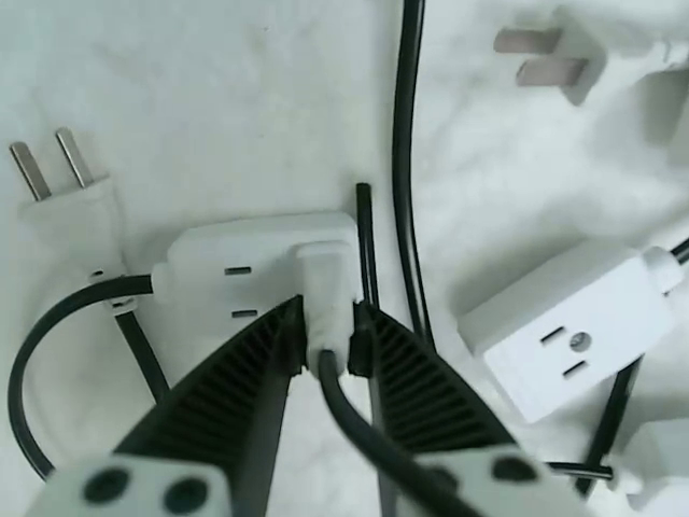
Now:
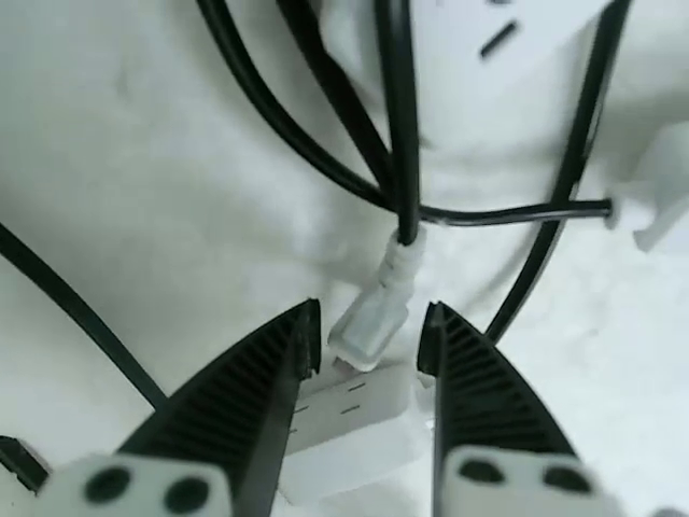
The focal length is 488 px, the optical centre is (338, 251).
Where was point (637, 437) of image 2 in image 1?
out of view
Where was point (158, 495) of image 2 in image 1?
on the gripper
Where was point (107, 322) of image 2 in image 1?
hidden
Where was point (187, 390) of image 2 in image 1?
on the gripper
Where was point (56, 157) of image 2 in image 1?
hidden
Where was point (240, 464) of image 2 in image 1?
on the gripper
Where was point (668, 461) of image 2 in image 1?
out of view
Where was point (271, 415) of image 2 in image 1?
on the gripper
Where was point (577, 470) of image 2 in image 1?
on the gripper
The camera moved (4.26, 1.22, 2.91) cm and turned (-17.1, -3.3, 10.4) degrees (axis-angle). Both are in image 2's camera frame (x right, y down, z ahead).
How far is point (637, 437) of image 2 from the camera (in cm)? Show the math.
Match in image 1: out of view, so can't triangulate
Depth by eye ≈ 18.5 cm
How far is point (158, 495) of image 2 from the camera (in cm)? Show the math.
Match in image 1: it moves with the camera, so can't triangulate
Depth by eye ≈ 7.0 cm
